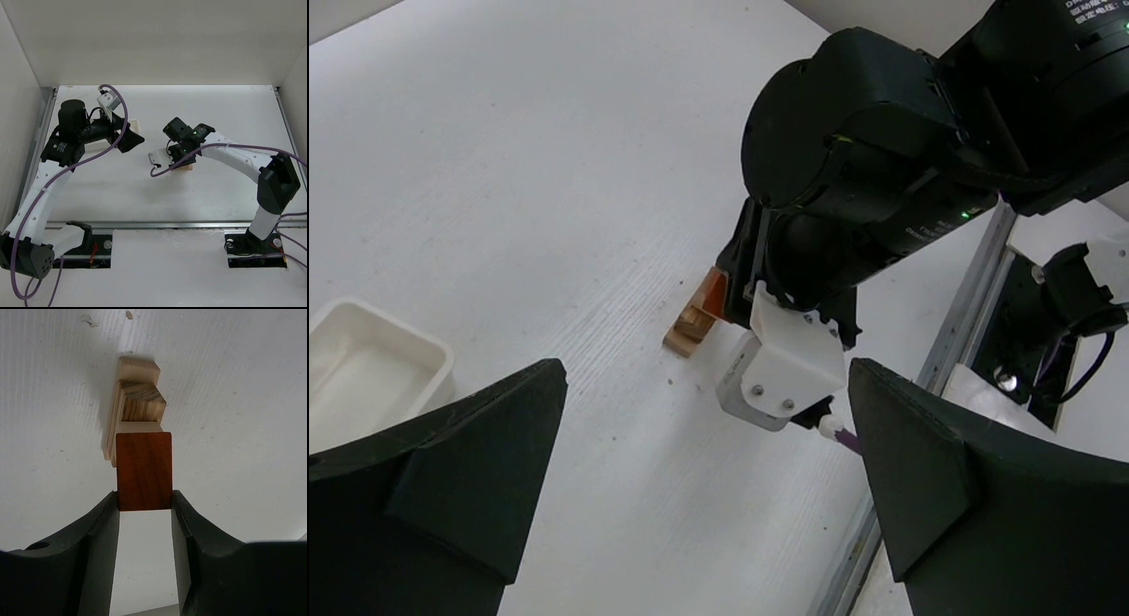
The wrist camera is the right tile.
Is the tan blocks located at <687, 333> positioned to the left or right of the gripper in this frame? Use a full sentence.
To center on the tan blocks located at <687, 333>, the arm must translate left.
Right or left: which way to slide the gripper toward the white tray located at <367, 366>? Use a full sentence.
Relative to the end effector, the white tray located at <367, 366> falls on the left.
How far is the wedge located at <714, 292> in front of your fingers, counting only the direction they point (centimeters)? Use a full sentence.
The wedge located at <714, 292> lies ahead of the gripper tips, along the gripper axis, by 18.1 centimetres.
